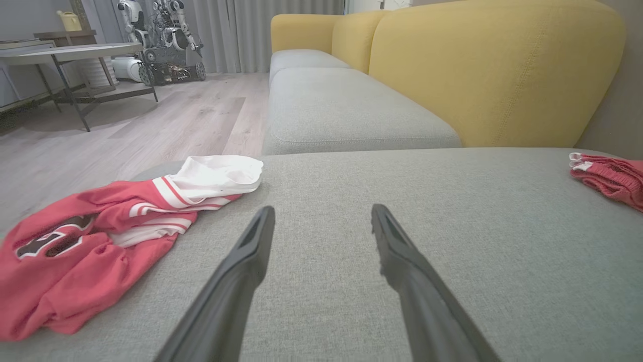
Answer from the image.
The table @ 70,52 is how far from the camera? Round it.

1.4 m.

Depth of the spot at 309,95 from the viewer? Round it.

0.9 m.

I need to know which is nearer the camera, the jersey @ 100,241 or the spot at 117,158.

The jersey @ 100,241.

Estimate, in the real 3D scene, the distance from the jersey @ 100,241 to the spot at 590,336. Round it.

0.5 m.

How much more depth does the spot at 306,41 have than the spot at 252,120? Round it.

0.8 m.

What's the as-the-crow-flies distance from the table @ 70,52 to the spot at 117,158? Round it.

0.8 m.

Along the viewing direction, how far away is the spot at 58,145? Round it.

1.4 m.

